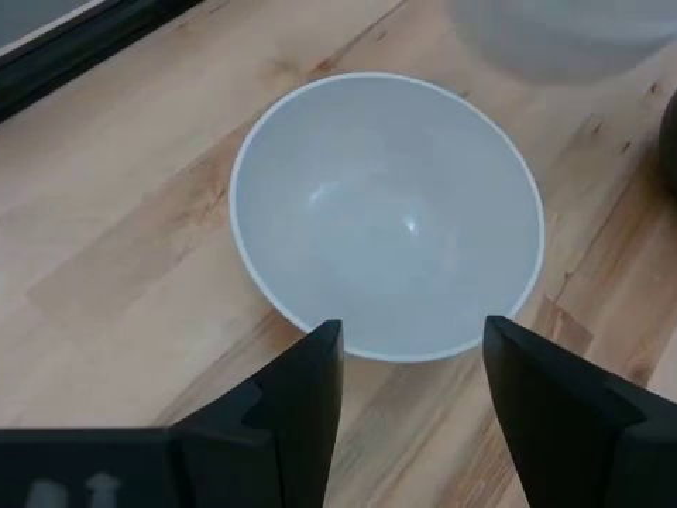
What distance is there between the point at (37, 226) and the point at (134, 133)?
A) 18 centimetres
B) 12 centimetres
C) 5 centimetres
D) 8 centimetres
D
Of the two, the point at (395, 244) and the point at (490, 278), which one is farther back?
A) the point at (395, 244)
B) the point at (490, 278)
A
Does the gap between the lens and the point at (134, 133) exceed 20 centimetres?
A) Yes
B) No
A
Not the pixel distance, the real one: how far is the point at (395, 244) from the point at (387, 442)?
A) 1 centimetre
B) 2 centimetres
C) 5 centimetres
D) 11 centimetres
D
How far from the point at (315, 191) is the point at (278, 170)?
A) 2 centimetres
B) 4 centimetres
B
